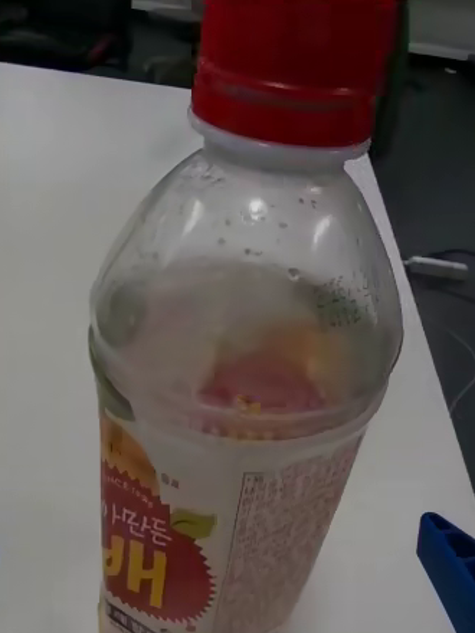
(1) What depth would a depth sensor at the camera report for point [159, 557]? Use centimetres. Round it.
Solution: 13 centimetres.
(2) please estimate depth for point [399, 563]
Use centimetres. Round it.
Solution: 25 centimetres.
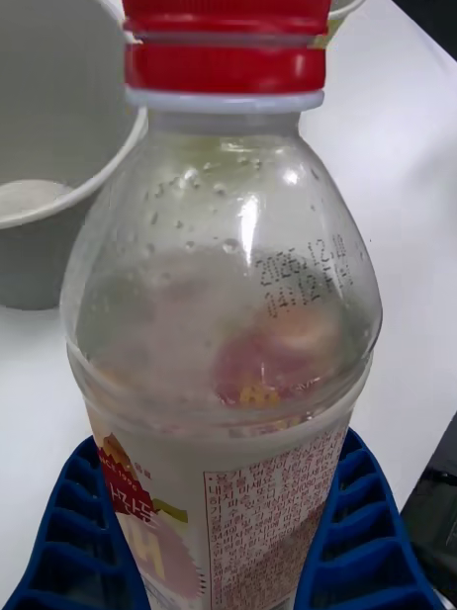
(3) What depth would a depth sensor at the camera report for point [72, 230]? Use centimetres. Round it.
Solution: 24 centimetres.
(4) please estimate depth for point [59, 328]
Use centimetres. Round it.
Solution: 40 centimetres.
